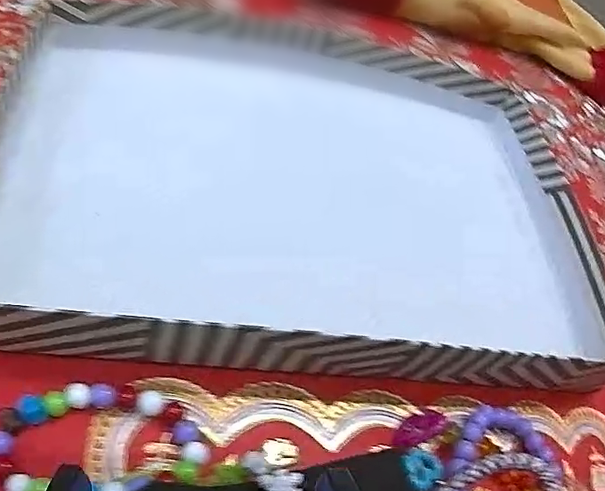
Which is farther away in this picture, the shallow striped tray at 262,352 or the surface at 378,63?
The surface at 378,63 is more distant.
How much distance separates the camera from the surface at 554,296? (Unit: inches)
That's 12.3 inches.
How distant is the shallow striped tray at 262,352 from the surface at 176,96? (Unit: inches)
About 7.1 inches, straight-line.
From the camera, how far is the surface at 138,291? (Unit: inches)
It's about 8.8 inches away.
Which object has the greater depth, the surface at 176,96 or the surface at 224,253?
The surface at 176,96 lies farther out.
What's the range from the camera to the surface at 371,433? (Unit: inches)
The surface at 371,433 sits about 8.7 inches away.
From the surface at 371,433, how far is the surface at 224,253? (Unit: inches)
It's about 4.1 inches.
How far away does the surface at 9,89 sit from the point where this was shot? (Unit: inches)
I'd say 9.4 inches.
